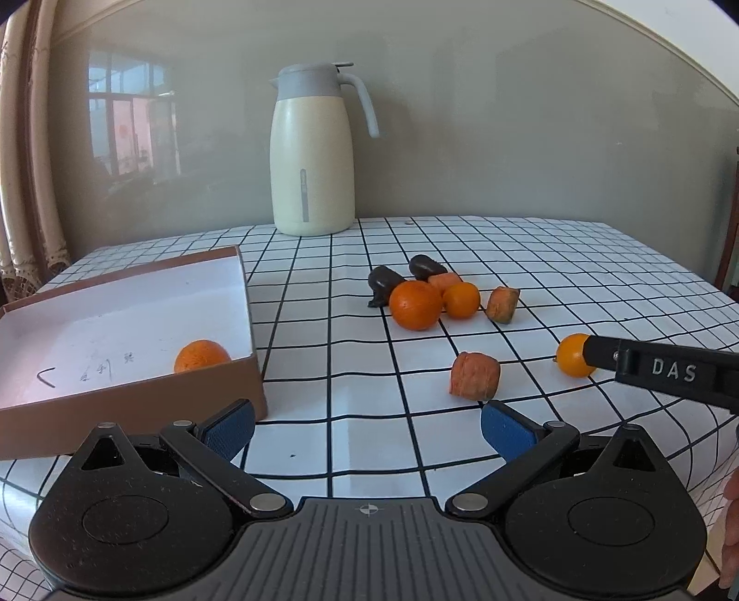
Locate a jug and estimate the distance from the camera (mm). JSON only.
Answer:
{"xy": [311, 153], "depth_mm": 448}

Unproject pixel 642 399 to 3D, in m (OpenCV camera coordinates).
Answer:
(0.198, 0.058, 0.190)

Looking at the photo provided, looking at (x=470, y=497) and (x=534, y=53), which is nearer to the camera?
(x=470, y=497)

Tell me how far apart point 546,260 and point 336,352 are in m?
0.333

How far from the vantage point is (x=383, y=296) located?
30.3cm

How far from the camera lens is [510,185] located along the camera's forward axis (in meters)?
0.612

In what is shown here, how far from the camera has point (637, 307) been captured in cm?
30.9

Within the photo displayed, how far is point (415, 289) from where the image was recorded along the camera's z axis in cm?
26.7

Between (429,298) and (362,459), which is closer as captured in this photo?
(362,459)

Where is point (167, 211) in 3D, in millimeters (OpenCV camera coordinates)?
(-393, -208, 568)

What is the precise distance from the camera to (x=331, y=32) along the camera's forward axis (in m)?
0.449

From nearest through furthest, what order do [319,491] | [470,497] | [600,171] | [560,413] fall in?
1. [470,497]
2. [319,491]
3. [560,413]
4. [600,171]

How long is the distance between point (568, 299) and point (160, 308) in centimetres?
42.7

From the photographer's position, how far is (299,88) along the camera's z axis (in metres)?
0.408

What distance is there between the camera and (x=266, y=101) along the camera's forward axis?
50.0 cm

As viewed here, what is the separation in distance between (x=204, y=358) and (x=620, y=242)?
0.697 meters

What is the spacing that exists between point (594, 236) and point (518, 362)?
0.478 metres

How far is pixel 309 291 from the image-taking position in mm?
350

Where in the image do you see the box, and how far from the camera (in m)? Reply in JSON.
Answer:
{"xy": [138, 402], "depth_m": 0.155}
